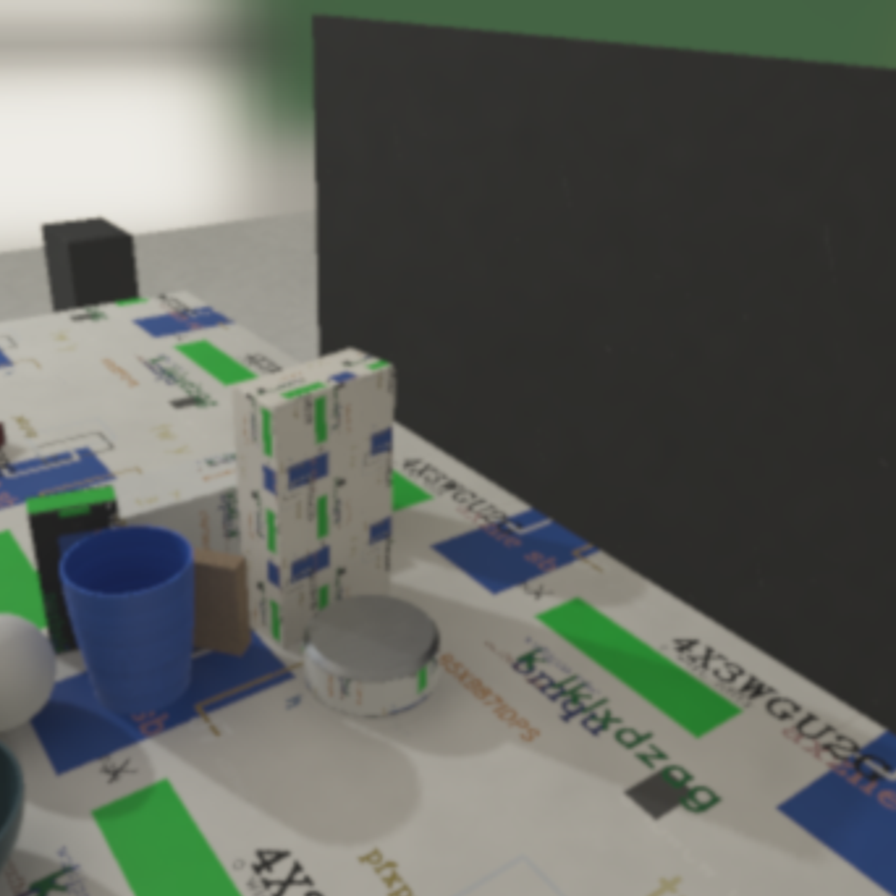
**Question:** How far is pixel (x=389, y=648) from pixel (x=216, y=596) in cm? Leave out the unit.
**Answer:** 11.6

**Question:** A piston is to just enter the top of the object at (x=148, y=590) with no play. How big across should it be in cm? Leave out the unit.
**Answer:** 7.2

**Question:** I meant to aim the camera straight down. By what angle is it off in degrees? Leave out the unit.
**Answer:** 64

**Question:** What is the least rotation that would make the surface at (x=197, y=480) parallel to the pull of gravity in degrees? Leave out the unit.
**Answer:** 89

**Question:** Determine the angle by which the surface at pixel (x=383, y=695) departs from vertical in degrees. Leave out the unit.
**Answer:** 0

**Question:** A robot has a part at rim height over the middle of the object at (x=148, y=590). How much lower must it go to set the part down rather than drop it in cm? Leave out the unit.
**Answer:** 8.3

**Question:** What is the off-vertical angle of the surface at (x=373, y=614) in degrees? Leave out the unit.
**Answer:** 90

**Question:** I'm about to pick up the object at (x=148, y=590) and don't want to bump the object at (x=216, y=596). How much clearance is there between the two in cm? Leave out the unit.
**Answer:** 0.6

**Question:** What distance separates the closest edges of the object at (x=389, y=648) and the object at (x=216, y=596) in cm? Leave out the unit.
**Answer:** 4.3

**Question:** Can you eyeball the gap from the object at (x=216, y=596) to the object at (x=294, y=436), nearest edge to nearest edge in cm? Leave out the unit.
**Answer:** 1.0

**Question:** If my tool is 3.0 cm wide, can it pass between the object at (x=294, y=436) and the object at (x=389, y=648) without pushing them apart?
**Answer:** No.

